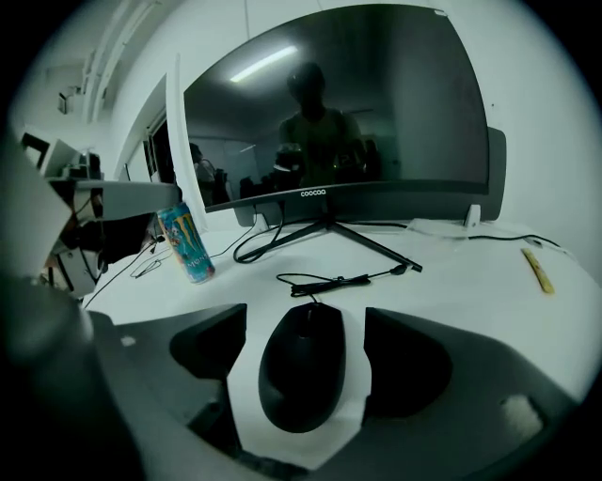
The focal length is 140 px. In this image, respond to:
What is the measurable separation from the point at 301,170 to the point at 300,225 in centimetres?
16.8

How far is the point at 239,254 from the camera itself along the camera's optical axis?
314 mm

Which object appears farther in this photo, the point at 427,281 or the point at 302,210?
the point at 302,210

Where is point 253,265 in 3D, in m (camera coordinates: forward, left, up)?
(0.260, 0.096, -0.053)

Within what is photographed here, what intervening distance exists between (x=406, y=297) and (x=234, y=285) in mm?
246

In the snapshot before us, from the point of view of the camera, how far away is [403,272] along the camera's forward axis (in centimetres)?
17.3

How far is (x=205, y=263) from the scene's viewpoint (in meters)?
0.225

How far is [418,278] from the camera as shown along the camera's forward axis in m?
0.158

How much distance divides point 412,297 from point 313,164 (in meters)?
0.232

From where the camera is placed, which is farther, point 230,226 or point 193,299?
point 230,226

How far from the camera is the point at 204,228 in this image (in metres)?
0.611

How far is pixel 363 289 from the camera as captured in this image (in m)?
0.166

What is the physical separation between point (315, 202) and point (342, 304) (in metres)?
0.238

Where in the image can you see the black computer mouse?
[303,362]

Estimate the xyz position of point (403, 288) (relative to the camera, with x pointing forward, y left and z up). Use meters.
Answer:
(0.151, -0.125, -0.064)

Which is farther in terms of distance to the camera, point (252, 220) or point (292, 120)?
point (252, 220)

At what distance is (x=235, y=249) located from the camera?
1.093 feet

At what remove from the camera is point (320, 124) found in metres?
0.181
